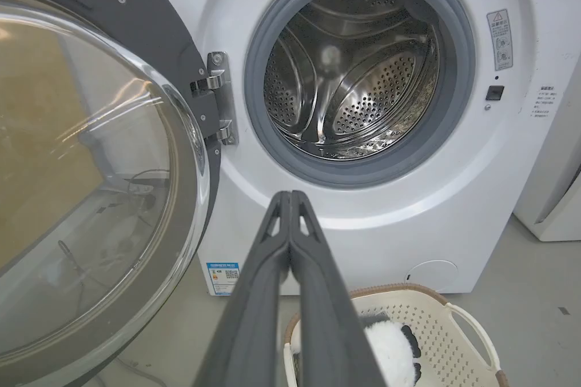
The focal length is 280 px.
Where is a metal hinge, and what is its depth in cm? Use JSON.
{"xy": [215, 83], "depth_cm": 38.1}
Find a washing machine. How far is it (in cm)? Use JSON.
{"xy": [401, 146], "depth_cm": 48.2}
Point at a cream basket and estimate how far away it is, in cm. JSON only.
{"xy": [457, 374], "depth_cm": 44.9}
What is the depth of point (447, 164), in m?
0.473
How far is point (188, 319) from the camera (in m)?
0.638
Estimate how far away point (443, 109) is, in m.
0.433
